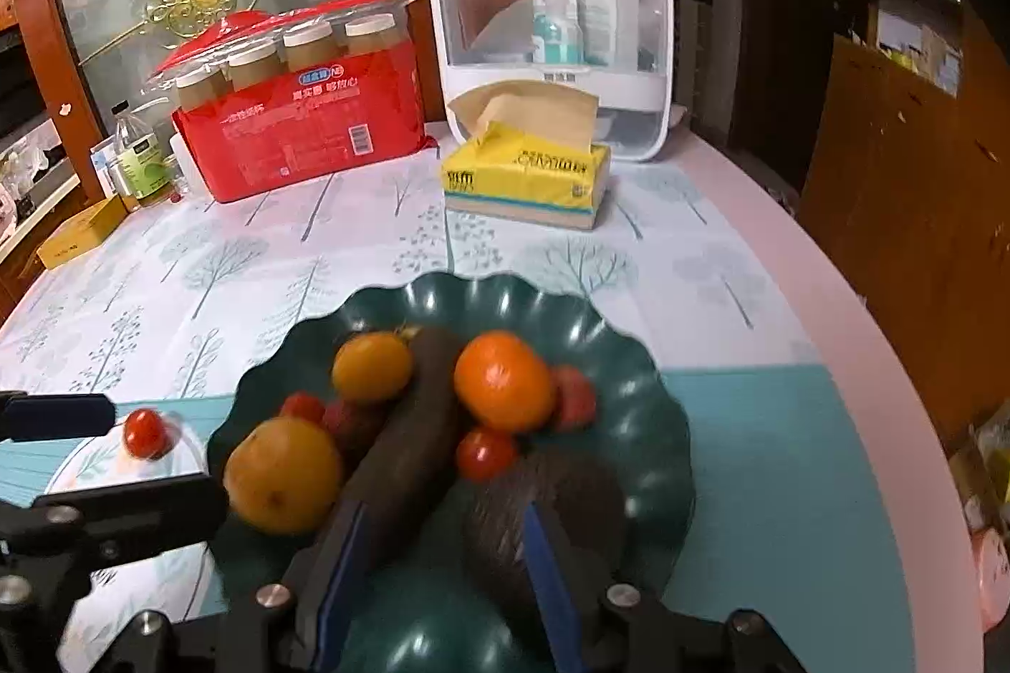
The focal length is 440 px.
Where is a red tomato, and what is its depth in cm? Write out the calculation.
Pixel: (486, 452)
Edge pixels: (458, 468), (510, 436)
Apparent span = sqrt((510 - 458)^2 + (468 - 436)^2) = 61 px
Real span: about 2.6 cm
Distance = focal length * real span / apparent span = 440 * 2.6 / 61 = 18.8 cm
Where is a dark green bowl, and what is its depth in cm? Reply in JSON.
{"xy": [430, 646], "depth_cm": 15.6}
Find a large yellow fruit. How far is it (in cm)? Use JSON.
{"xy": [283, 475], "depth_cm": 16.7}
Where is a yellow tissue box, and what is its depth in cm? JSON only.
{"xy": [95, 223], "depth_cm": 49.3}
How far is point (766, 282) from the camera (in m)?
0.275
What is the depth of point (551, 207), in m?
0.324
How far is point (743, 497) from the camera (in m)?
0.182
